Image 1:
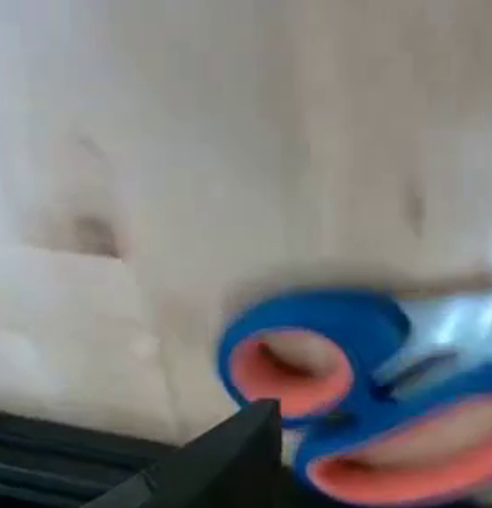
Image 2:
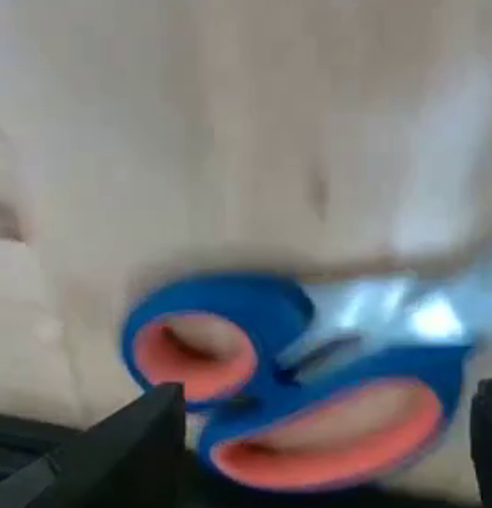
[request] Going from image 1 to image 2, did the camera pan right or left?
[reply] right
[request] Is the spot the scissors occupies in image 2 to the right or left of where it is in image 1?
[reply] left
